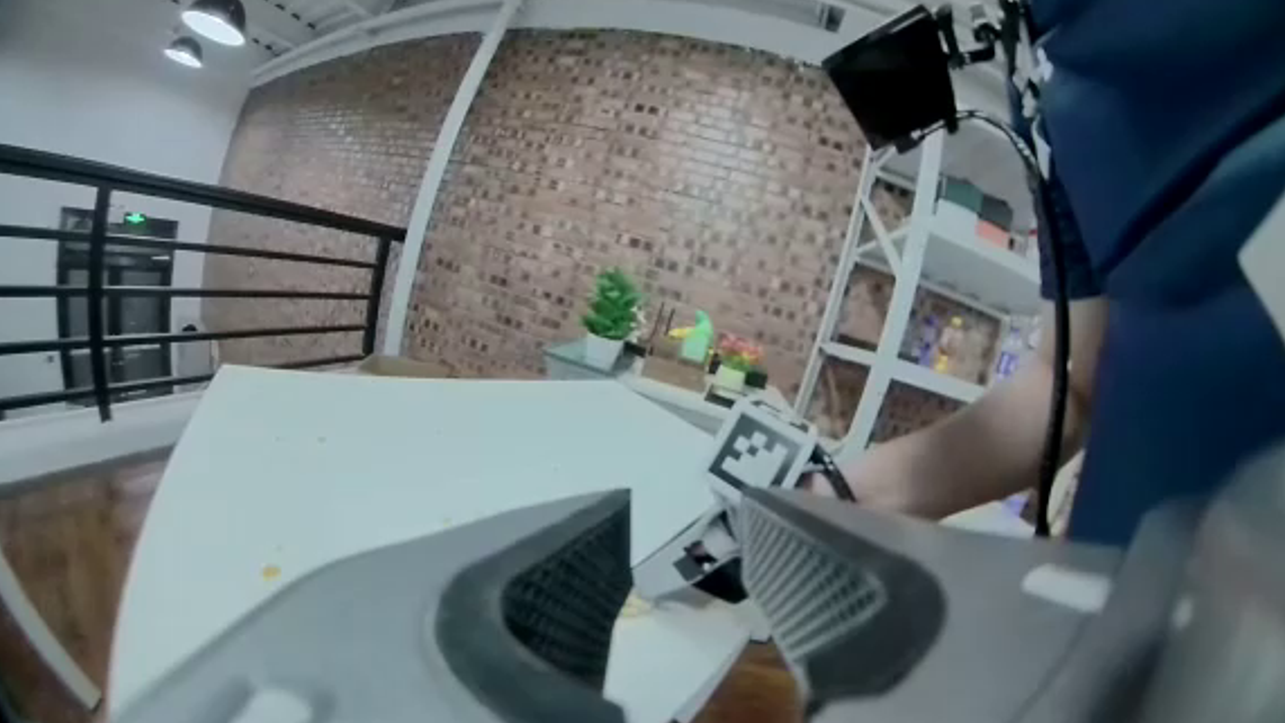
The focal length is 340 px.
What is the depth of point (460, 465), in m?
0.349
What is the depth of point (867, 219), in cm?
137.6
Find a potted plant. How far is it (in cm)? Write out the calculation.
Location: (610, 314)
Endpoints: (594, 366), (625, 274)
Apparent span = sqrt((625 - 594)**2 + (366 - 274)**2) = 97 px
Physical span ~ 26.7 cm
Depth = focal length * physical span / apparent span = 340 * 26.7 / 97 = 93.6 cm
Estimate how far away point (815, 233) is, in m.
1.425
